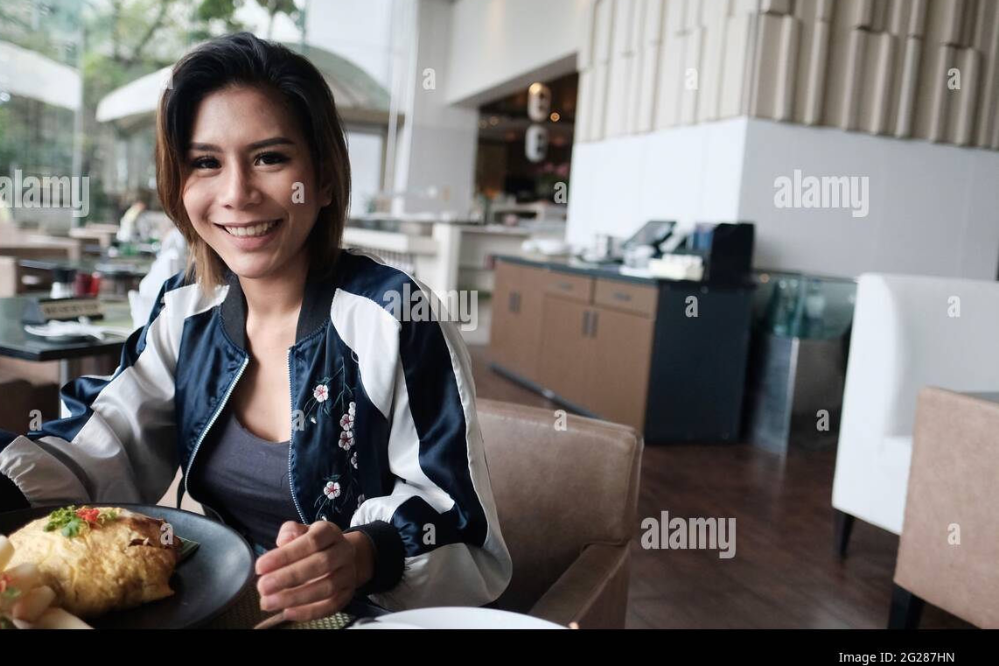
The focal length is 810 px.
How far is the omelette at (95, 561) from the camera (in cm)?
68.5
